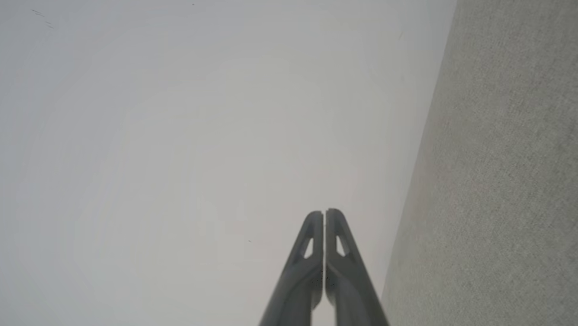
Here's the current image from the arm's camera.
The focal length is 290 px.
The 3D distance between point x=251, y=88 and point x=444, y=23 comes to 347mm.
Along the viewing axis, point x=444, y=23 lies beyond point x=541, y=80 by 307mm.
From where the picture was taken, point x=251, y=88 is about 523mm away.
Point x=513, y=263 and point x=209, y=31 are 503mm apart.
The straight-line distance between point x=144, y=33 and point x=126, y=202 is 333mm.
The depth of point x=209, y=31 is 491mm.
